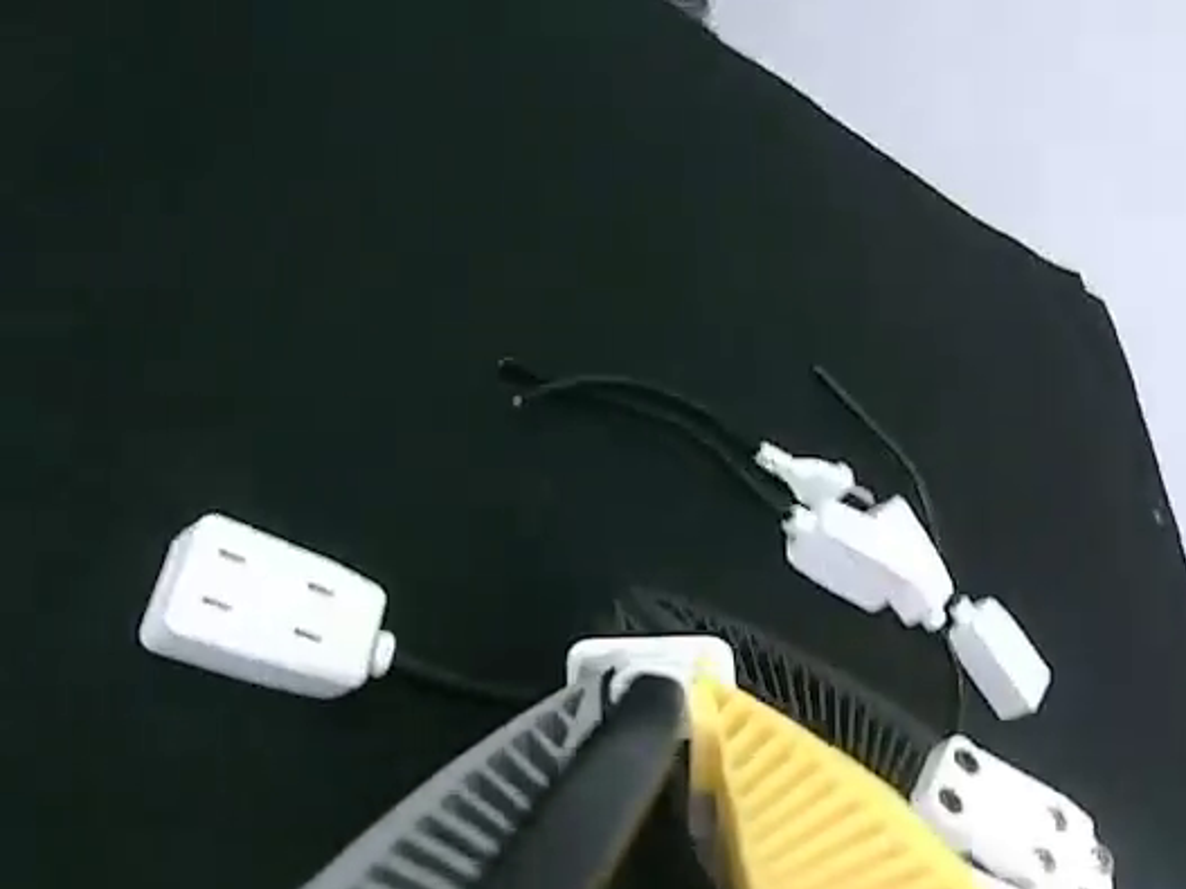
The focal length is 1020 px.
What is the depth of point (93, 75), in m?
0.284
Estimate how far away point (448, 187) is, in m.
0.359
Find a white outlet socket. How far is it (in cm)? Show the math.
Pixel: (259, 611)
Endpoints: (161, 574), (389, 657)
Span in the image = √((389 − 161)² + (657 − 574)²) = 243 px
True span ≈ 5.7 cm
Depth = focal length × true span ÷ span in the image = 1020 × 5.7 ÷ 243 = 23.9 cm
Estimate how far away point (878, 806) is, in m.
0.104
